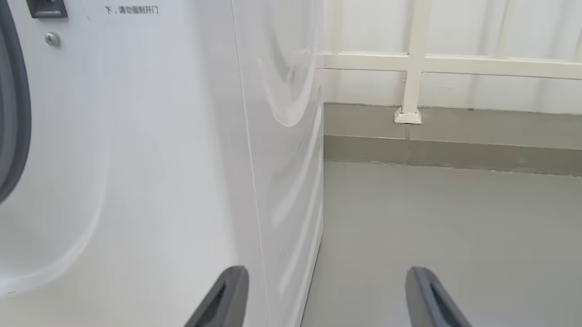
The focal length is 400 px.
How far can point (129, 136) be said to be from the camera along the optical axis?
250mm

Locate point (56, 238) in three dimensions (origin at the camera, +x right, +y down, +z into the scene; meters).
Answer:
(-0.185, 0.060, 0.324)

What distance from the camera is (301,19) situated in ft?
1.50

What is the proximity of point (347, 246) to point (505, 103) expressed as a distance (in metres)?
0.69

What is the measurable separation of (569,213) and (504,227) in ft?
0.55

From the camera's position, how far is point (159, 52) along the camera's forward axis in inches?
8.81

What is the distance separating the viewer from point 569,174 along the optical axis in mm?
978

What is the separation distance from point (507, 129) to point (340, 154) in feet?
1.44

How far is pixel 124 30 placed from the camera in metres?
0.22

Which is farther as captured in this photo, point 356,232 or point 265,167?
point 356,232

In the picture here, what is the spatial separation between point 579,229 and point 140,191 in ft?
2.89

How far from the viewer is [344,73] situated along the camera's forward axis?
3.805ft

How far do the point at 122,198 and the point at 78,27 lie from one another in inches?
3.91

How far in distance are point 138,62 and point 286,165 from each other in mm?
222

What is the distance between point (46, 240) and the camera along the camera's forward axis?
1.078 ft

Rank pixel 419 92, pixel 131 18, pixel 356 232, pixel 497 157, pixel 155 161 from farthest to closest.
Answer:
pixel 419 92, pixel 497 157, pixel 356 232, pixel 155 161, pixel 131 18

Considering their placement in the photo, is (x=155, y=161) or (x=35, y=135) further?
(x=35, y=135)

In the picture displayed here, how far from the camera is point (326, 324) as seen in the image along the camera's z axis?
1.948 feet

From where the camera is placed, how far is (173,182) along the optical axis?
258 mm

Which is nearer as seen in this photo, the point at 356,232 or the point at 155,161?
the point at 155,161

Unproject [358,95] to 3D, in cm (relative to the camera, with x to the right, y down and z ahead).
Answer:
(19.1, -18.5, 118.2)

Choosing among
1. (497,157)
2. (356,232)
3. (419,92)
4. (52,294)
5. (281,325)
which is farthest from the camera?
(419,92)

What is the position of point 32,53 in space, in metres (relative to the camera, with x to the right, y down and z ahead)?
(-0.152, -0.063, 0.262)
